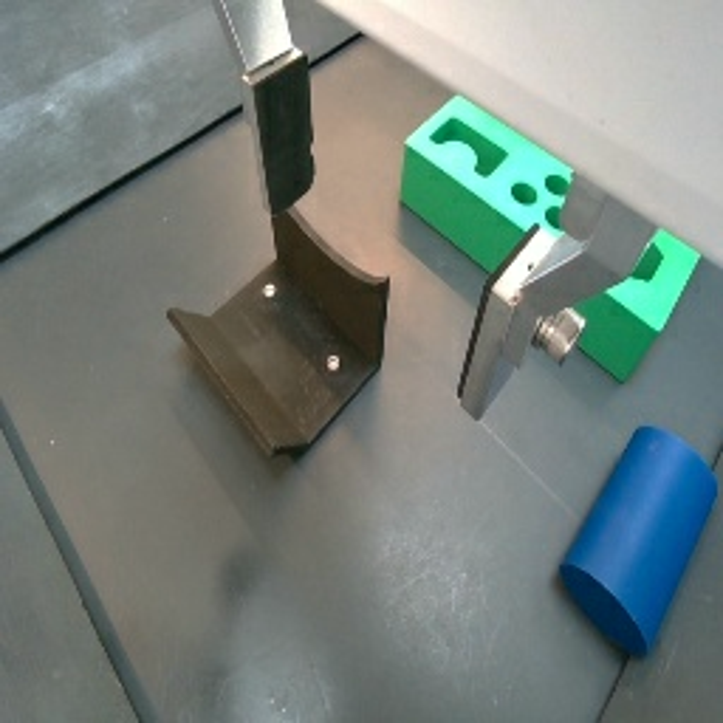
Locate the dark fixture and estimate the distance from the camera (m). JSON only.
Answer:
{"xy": [283, 354], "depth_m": 0.338}

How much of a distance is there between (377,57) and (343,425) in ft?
1.273

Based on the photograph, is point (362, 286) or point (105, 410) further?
point (105, 410)

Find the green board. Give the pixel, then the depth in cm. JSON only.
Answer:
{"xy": [453, 176], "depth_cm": 36.8}

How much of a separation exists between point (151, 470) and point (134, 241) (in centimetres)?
17.8

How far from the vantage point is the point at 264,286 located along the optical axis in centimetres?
36.8

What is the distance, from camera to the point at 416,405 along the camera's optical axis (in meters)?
0.329

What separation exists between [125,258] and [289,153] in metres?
0.293

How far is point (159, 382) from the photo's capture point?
0.333m

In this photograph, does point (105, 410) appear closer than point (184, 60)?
Yes

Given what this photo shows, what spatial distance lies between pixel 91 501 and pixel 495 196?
34.4 centimetres

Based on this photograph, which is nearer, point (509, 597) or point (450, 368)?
point (509, 597)

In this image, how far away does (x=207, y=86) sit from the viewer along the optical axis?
464 mm

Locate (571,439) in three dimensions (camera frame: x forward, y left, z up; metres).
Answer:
(0.318, -0.158, -0.042)

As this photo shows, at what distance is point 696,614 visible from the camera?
245 millimetres

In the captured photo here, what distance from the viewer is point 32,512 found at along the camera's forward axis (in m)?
0.277

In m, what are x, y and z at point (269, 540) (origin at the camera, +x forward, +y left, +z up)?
(0.283, 0.054, -0.087)

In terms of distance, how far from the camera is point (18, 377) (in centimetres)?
33.4

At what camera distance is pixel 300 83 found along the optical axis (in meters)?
0.146
